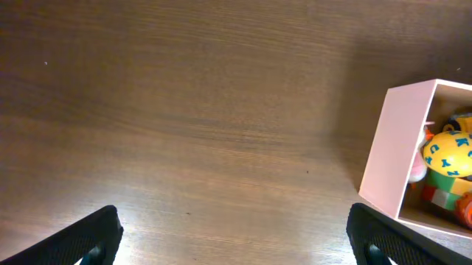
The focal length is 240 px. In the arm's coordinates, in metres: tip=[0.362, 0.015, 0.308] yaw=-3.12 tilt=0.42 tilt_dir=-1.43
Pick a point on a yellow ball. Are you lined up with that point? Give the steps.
Yellow ball: at (448, 150)
Where the gripper would land: (246, 145)
Offset right in the picture ≈ 0.271 m
Offset up in the picture ≈ 0.004 m
Picture right, in the arm's axes = (cos(yaw), sin(yaw)) = (cos(-3.12), sin(-3.12)) = (-1.000, -0.022)
Picture up, in the arm's axes = (-sin(yaw), cos(yaw)) = (0.022, -1.000)
Move = offset right × picture right + offset up × picture up = 0.271 × (-1.000, -0.022) + 0.004 × (0.022, -1.000) = (-0.271, -0.010) m
Goal = tip + move = (0.362, 0.015) + (-0.271, -0.010) = (0.091, 0.005) m
Distance to move = √((-0.271)² + (-0.010)²) = 0.271 m
Lined up (within 0.02 m)? 0.271 ≥ 0.02, so no
